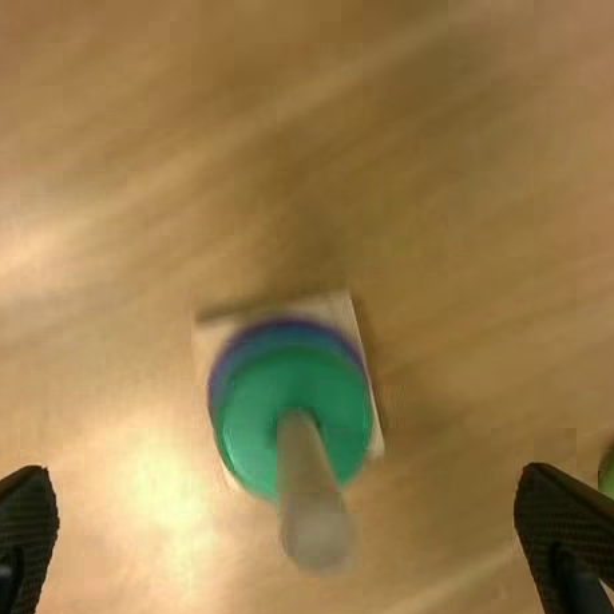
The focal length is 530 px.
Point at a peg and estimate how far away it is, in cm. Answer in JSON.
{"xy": [311, 488], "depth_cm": 11.0}
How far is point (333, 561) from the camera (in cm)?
9.8
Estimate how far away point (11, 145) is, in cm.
27.1
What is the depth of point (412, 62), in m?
0.28
